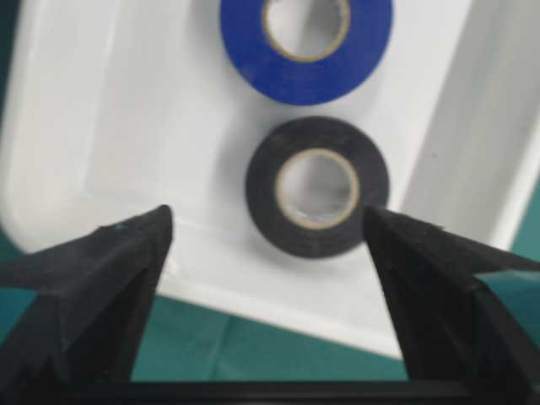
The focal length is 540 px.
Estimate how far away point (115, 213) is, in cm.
26.9
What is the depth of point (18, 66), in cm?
21.7
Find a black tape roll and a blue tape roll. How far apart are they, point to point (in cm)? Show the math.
Black tape roll: at (334, 138), depth ≈ 23.4 cm
Blue tape roll: at (289, 80), depth ≈ 23.5 cm
Difference in the image plane ≈ 3.2 cm
Depth difference = 23.5 − 23.4 = 0.1 cm
Straight-line distance = √(difference in the image plane² + depth difference²) = √(3.2² + 0.1²) = 3.2 cm
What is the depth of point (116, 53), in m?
0.254
